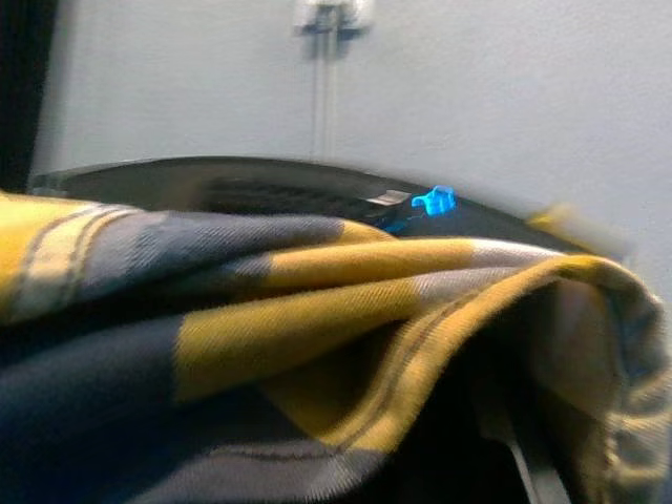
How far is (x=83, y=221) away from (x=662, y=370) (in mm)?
87

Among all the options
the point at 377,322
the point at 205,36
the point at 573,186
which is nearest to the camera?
the point at 377,322

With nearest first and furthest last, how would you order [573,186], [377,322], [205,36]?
[377,322], [573,186], [205,36]

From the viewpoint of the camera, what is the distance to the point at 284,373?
0.202 feet

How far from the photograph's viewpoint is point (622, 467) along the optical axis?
0.062 m

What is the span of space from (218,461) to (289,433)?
1.0 cm

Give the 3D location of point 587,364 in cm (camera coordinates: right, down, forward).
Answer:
(3.9, 1.9, 6.6)

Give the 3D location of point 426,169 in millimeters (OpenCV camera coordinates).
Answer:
(100, -86, 476)

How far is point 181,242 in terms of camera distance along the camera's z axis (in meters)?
0.058

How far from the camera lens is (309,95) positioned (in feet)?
1.665

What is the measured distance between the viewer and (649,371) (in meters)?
0.061

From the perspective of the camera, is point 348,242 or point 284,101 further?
point 284,101

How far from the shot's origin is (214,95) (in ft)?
1.746

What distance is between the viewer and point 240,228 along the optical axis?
0.201 ft

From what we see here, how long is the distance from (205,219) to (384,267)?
0.090ft

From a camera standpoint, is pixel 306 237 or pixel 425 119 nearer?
pixel 306 237

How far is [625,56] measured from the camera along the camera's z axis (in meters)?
0.450

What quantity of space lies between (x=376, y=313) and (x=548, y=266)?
26 mm

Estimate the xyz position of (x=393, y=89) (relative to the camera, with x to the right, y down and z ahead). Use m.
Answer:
(0.065, -0.182, 0.490)

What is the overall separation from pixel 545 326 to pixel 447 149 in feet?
1.414

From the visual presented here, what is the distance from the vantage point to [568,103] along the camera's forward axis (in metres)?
0.455
